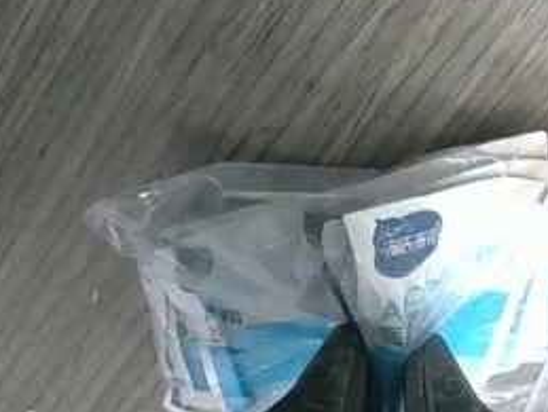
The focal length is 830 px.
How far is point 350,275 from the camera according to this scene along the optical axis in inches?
5.65

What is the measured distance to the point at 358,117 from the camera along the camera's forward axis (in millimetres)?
151

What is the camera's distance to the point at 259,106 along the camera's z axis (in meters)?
0.153

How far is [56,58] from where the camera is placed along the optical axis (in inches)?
6.04

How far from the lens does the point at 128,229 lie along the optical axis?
0.160 m

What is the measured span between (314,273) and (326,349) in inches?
0.92

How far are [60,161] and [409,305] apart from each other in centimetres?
7.1

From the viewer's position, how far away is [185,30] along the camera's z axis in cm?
14.8

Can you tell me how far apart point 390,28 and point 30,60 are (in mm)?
63

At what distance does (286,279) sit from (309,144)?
0.025 m

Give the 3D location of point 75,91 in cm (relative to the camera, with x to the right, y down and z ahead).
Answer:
(-3.5, -2.0, 15.6)

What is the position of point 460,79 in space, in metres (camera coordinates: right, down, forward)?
(0.033, -0.022, 0.145)

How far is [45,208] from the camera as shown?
0.167 meters

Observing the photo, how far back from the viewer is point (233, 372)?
6.31 inches

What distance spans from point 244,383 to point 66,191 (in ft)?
0.164

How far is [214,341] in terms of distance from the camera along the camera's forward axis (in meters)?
0.159

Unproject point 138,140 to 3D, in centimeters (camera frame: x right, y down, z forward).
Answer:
(-2.4, -1.2, 15.8)

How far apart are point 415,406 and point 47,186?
0.091 meters
